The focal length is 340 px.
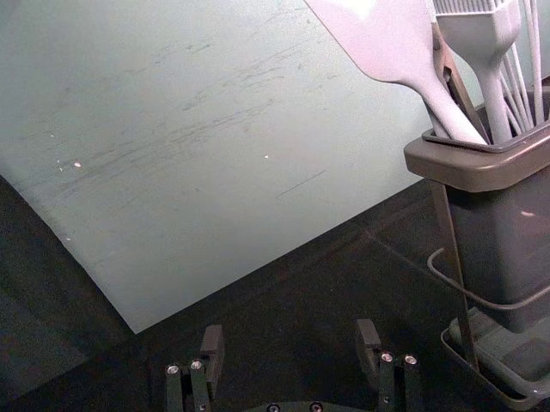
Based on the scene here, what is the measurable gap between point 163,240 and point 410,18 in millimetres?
638

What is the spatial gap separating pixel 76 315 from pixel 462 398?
0.627 meters

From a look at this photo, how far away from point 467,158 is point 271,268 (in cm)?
29.9

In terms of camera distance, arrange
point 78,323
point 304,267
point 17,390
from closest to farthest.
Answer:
point 304,267 → point 17,390 → point 78,323

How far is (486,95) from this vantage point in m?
0.153

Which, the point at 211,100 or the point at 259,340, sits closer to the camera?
the point at 259,340

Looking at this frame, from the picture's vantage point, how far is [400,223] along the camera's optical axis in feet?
1.319

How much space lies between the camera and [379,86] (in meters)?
0.742

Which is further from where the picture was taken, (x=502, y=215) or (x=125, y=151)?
(x=125, y=151)

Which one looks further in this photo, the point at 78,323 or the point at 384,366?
the point at 78,323

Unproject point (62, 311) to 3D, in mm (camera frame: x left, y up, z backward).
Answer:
(379, -195, -594)

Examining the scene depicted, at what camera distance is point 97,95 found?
0.574 m

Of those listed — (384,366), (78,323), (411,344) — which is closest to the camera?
(384,366)

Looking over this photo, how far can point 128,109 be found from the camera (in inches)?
23.47

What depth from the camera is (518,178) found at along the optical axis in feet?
0.452

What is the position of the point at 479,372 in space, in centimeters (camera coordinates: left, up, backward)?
(-13.9, -11.8, -22.9)

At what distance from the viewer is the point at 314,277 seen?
1.233ft

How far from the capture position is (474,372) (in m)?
0.231

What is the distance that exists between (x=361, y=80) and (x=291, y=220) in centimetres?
34.1

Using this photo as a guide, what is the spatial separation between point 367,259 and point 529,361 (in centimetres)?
17.2

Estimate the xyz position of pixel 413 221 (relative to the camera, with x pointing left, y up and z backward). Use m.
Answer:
(-0.161, -0.025, -0.397)

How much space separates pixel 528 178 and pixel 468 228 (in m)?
0.037

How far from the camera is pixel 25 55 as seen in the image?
1.723ft
